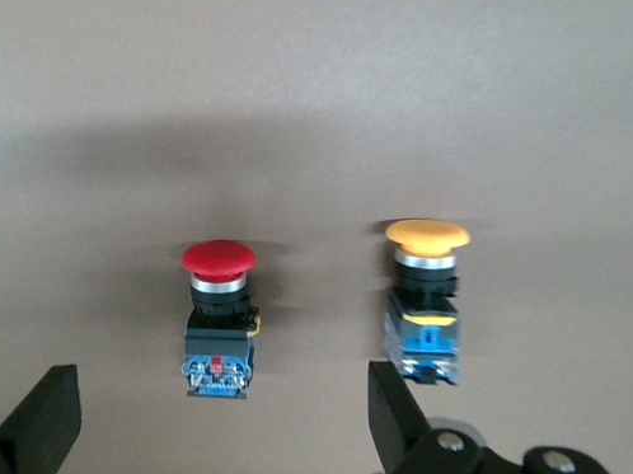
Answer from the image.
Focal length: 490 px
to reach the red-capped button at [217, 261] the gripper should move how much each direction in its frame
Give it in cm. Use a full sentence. The end effector reaches the red-capped button at [217, 261] with its fingertips after moving 0.7 cm left, 1.7 cm up and 8.0 cm forward.
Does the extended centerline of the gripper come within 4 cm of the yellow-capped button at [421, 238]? no
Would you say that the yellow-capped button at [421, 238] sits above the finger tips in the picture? Yes.
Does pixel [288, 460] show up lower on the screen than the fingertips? Yes.
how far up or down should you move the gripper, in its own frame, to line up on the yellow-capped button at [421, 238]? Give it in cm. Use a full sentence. The TCP, moving up or down in the end effector's frame to center on the yellow-capped button at [421, 238], needs to go 3.0 cm up.
